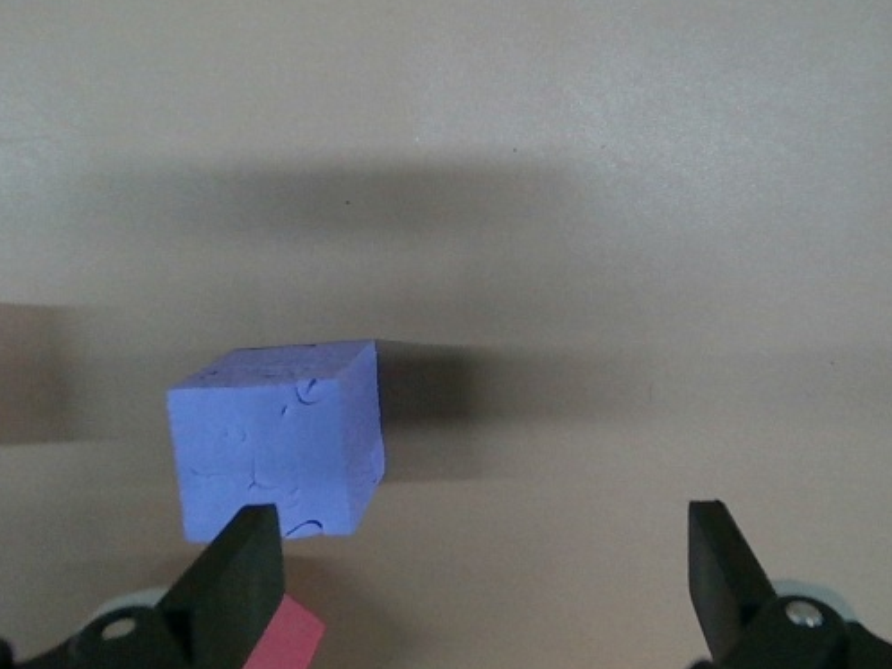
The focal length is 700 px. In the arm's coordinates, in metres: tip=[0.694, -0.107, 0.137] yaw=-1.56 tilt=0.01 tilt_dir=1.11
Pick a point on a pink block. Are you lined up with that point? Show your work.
Pink block: pixel (279, 662)
Where the gripper would land: (505, 360)
Offset right in the picture ≈ -0.094 m
Offset up in the picture ≈ -0.118 m
Picture right, in the arm's axes = (cos(yaw), sin(yaw)) = (cos(-1.56), sin(-1.56)) = (0.011, -1.000)
Picture up, in the arm's axes = (-sin(yaw), cos(yaw)) = (1.000, 0.011)
Move = offset right · picture right + offset up · picture up = -0.094 · (0.011, -1.000) + (-0.118) · (1.000, 0.011) = (-0.119, 0.093) m
Goal = tip + move = (0.694, -0.107) + (-0.119, 0.093) = (0.575, -0.014) m
Distance to move = √((-0.119)² + 0.093²) = 0.151 m
Lined up (within 0.02 m)? 0.151 ≥ 0.02, so no
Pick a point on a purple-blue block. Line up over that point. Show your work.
Purple-blue block: pixel (273, 424)
Where the gripper would land: (505, 360)
Offset right in the picture ≈ -0.081 m
Offset up in the picture ≈ -0.007 m
Picture right, in the arm's axes = (cos(yaw), sin(yaw)) = (cos(-1.56), sin(-1.56)) = (0.011, -1.000)
Picture up, in the arm's axes = (-sin(yaw), cos(yaw)) = (1.000, 0.011)
Move = offset right · picture right + offset up · picture up = -0.081 · (0.011, -1.000) + (-0.007) · (1.000, 0.011) = (-0.008, 0.081) m
Goal = tip + move = (0.694, -0.107) + (-0.008, 0.081) = (0.686, -0.026) m
Distance to move = √((-0.008)² + 0.081²) = 0.081 m
Lined up before the move (within 0.02 m)? 0.081 ≥ 0.02, so no
